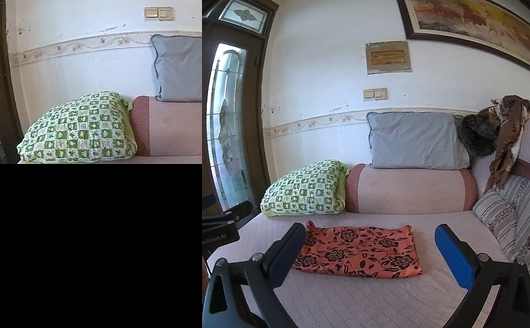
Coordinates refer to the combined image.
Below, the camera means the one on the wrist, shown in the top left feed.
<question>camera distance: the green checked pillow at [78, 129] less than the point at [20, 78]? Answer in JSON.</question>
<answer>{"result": true}</answer>
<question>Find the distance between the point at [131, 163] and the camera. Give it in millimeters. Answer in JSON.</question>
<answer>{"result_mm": 711}</answer>
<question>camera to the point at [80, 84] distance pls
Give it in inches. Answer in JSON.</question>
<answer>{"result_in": 47.8}</answer>
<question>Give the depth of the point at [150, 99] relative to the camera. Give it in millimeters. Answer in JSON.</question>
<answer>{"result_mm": 983}</answer>
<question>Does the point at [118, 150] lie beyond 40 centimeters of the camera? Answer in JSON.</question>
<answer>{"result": true}</answer>
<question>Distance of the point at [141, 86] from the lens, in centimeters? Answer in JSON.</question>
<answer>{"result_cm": 109.8}</answer>
